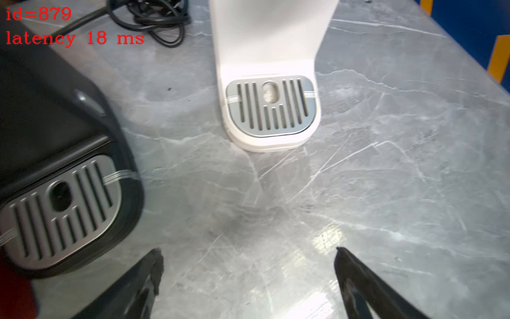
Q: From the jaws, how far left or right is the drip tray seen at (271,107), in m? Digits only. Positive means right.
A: +0.025
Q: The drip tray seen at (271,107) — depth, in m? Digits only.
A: 0.203
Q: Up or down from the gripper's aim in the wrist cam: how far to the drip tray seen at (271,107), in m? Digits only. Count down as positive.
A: -0.044
